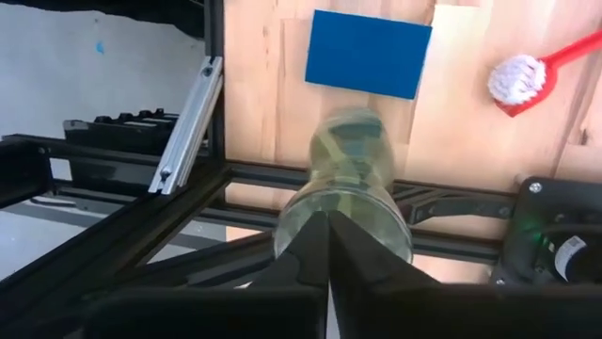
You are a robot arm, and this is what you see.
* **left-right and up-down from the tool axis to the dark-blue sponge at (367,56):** Right 52 mm / up 57 mm.
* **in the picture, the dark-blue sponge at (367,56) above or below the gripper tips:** Above.
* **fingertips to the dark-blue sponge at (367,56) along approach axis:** 200 mm.
